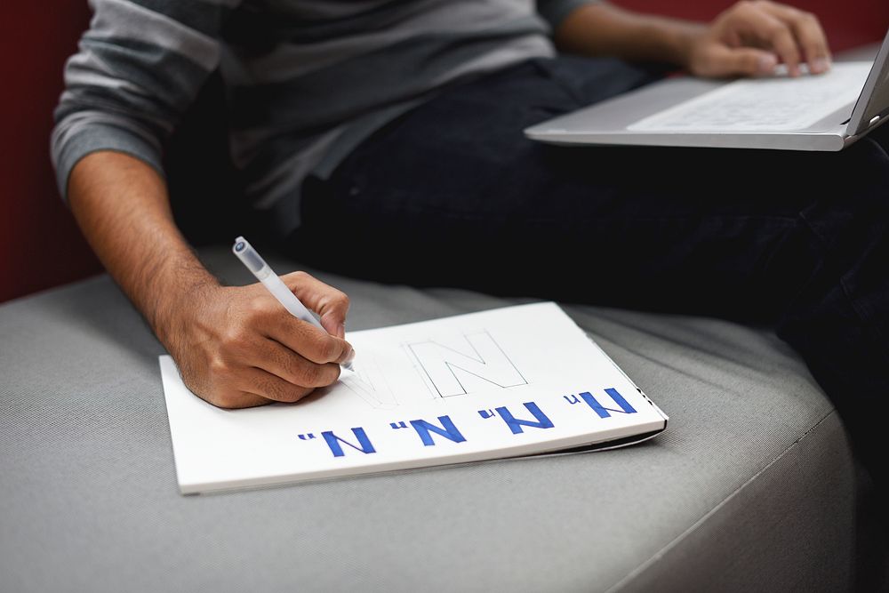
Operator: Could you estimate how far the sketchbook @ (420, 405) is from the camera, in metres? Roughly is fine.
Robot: Measured from the camera, the sketchbook @ (420, 405) is 0.95 metres away.
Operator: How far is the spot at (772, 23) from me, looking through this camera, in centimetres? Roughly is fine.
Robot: The distance between the lens and the spot at (772, 23) is 137 centimetres.
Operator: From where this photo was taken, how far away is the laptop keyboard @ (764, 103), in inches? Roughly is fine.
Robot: From the lens, the laptop keyboard @ (764, 103) is about 46 inches away.
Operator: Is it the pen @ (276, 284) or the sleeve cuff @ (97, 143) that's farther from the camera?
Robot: Seen from the camera, of the pen @ (276, 284) and the sleeve cuff @ (97, 143) the further one is the sleeve cuff.
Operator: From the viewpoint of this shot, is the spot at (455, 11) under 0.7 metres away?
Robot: Nope.
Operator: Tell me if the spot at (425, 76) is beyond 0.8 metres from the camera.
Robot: Yep.
